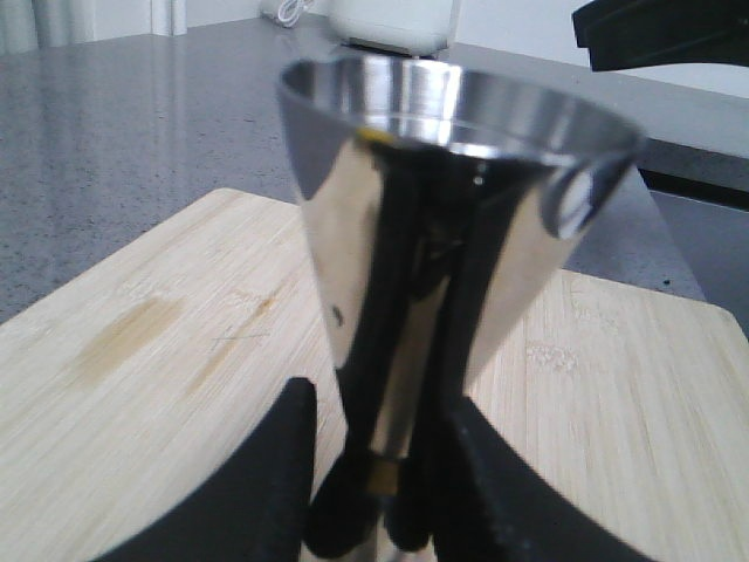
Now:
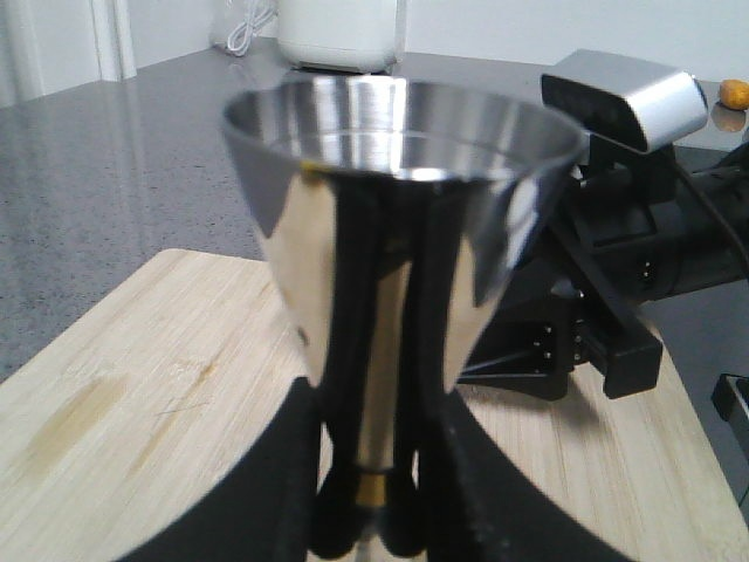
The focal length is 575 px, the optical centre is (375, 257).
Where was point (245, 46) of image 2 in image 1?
[294, 17]
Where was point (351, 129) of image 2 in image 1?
moved
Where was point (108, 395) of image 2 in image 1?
[164, 314]
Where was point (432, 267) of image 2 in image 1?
moved
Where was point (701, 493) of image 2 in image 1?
out of view
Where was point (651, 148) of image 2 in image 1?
moved
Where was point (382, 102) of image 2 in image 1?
moved
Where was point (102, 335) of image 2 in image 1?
[157, 258]
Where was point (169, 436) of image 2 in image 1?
[228, 360]
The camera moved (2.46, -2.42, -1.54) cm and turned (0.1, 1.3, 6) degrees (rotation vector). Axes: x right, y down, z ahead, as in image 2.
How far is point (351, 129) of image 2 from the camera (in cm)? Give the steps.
In image 1: it moved, so can't triangulate
Depth by eye: about 10.8 cm
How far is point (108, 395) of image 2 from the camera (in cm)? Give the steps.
In image 1: (164, 314)
Lens distortion: small
Without the rotation = (164, 314) rotated by (-0.1, -1.3, -6) degrees = (156, 338)
Disparity in y = 338 - 395 = -57 px
Pixels from centre = 338 - 257 = 81 px
Depth = (focal length * move down - pixels from centre * move ahead) / disparity = (575 * (-2.42) - 81 * (-1.54)) / (-57) = (-1391.5 - (-124.74)) / (-57) = -1266.76 / (-57) = 22.2 cm
